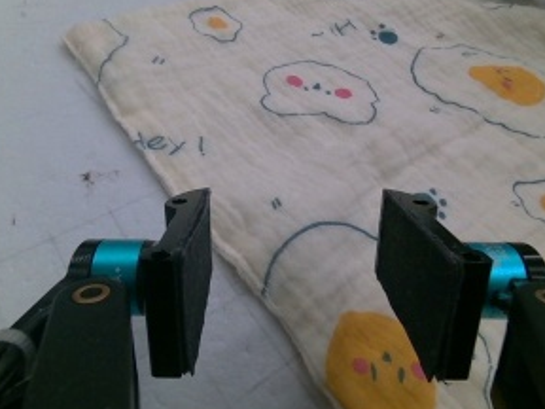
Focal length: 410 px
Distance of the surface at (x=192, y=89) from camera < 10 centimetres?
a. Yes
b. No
b
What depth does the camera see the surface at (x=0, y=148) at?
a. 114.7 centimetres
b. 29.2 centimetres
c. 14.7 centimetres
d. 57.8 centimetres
c
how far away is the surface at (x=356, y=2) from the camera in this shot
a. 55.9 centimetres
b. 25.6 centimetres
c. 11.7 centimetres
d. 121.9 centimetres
b
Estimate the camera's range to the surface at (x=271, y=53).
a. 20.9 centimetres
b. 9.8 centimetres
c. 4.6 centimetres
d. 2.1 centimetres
a
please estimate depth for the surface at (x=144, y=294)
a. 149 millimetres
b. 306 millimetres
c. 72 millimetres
c
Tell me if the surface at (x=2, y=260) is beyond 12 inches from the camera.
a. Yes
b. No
b
